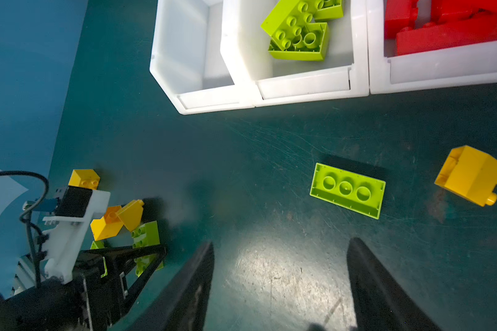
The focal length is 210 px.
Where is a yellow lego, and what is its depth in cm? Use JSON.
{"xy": [471, 173], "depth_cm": 14.6}
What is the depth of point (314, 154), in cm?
22.8
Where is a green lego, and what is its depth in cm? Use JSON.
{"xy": [352, 190], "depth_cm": 19.6}
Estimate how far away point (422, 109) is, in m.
0.189
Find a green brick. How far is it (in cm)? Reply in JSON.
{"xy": [331, 11], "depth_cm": 22.1}
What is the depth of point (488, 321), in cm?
15.4
